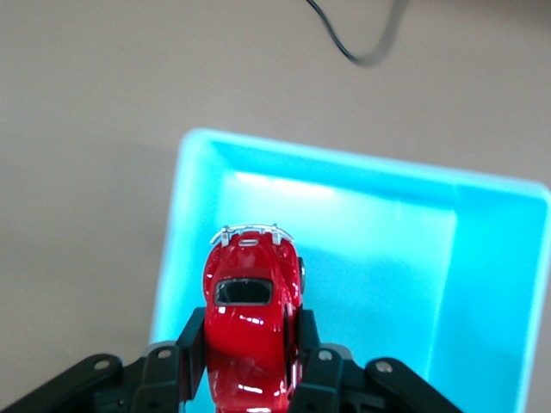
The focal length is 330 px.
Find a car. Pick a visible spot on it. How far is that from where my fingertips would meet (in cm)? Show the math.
Where the fingertips would meet: at (255, 329), depth ≈ 16.4 cm
Car: at (253, 275), depth ≈ 13.3 cm
Forward = object depth − fingertip depth = 13.3 − 16.4 = -3.1 cm
Right of the fingertips ≈ 0.1 cm
Down from the fingertips ≈ -3.3 cm
Straight-line distance = √(forward² + right² + down²) = √((-3.1)² + 0.1² + (-3.3)²) = 4.5 cm
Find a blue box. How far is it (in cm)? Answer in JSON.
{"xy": [427, 257], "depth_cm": 30.6}
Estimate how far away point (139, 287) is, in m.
0.307
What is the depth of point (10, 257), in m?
0.308
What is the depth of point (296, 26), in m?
0.310
